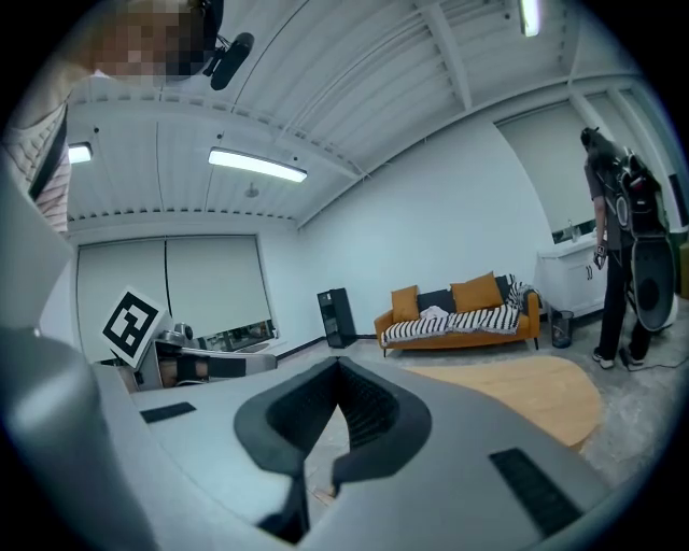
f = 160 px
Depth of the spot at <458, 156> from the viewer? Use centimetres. 153.6 cm
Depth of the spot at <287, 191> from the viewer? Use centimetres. 258.7 cm
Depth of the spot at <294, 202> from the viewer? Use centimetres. 300.9 cm
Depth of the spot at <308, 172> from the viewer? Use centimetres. 226.9 cm
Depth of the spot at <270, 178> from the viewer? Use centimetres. 214.2 cm
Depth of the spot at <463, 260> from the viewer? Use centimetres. 172.1 cm
